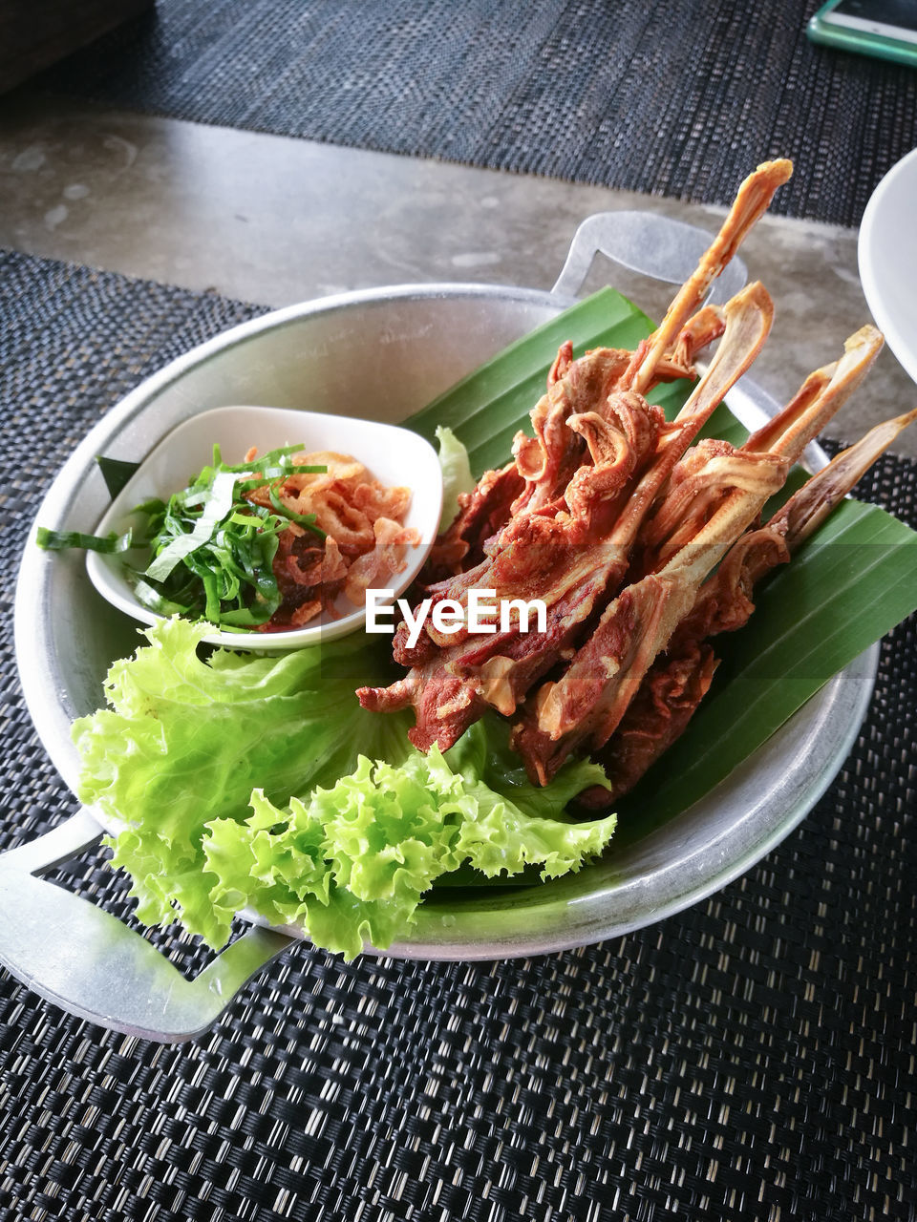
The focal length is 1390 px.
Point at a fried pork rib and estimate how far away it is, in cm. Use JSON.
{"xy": [618, 537], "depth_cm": 30.9}
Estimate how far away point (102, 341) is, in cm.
49.0
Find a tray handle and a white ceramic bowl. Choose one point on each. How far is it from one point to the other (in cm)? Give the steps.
Tray handle: pixel (645, 251), depth ≈ 39.3 cm
White ceramic bowl: pixel (273, 434), depth ≈ 38.2 cm
Difference in the image plane ≈ 11.6 cm
Depth difference = 39.3 - 38.2 = 1.1 cm
Distance = √(difference in the image plane² + depth difference²) = √(11.6² + 1.1²) = 11.7 cm
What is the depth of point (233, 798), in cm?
30.1
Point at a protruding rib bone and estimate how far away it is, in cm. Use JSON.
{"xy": [704, 396], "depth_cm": 33.3}
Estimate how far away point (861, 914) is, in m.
0.337
